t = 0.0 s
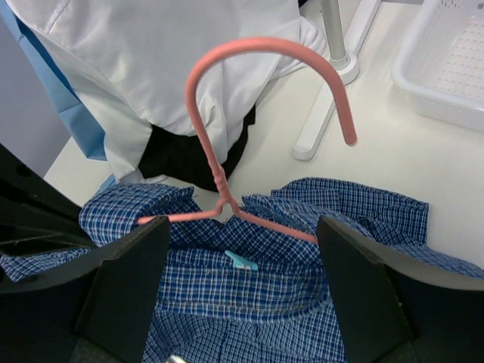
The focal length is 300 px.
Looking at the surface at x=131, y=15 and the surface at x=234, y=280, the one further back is the surface at x=131, y=15.
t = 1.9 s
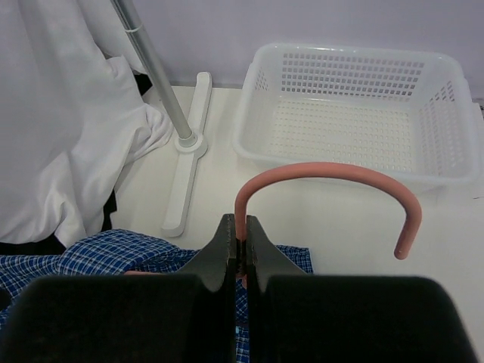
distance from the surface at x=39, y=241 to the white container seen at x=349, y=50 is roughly 57.9 cm
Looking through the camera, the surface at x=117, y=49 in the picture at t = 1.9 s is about 54.1 cm away.
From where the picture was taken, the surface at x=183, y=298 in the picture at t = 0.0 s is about 21.7 cm away.
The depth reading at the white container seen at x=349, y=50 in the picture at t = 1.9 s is 53.2 cm.
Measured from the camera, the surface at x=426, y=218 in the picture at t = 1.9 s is 47.0 cm away.
